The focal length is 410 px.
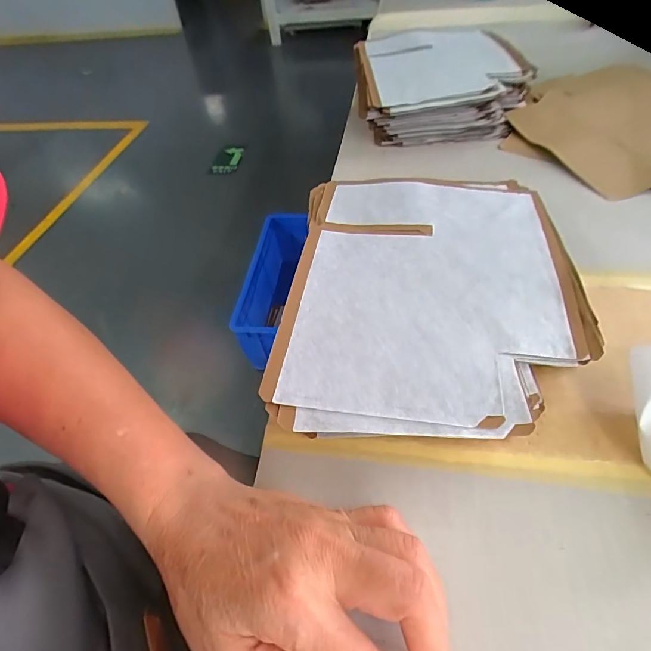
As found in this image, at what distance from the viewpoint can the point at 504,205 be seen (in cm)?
35.2

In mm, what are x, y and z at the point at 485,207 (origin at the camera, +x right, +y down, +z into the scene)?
(138, -101, 352)

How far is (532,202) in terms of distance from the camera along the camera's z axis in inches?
14.00

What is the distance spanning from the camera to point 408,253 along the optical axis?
0.321 meters

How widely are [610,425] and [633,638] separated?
0.113 metres

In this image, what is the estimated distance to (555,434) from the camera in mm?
257

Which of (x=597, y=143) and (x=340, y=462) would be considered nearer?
(x=340, y=462)

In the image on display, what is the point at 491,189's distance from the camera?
1.232 ft

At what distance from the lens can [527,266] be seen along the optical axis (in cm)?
29.7

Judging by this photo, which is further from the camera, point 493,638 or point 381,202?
point 381,202

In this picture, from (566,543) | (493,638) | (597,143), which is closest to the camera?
(493,638)

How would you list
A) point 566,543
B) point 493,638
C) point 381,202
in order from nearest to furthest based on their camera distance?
point 493,638 < point 566,543 < point 381,202

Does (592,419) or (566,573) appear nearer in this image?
(566,573)

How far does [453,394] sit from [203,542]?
153 millimetres

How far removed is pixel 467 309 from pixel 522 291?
0.042 m

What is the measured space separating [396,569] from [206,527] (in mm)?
90

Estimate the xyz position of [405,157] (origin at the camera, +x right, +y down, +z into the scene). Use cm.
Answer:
(10.0, -21.2, 51.4)

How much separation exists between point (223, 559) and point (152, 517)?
0.166ft

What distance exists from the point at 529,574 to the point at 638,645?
0.161 ft

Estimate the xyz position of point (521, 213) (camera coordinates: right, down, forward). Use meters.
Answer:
(0.165, -0.094, 0.343)

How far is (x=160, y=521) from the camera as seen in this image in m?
0.202

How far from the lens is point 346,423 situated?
235 millimetres

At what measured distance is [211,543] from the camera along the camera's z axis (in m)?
0.187
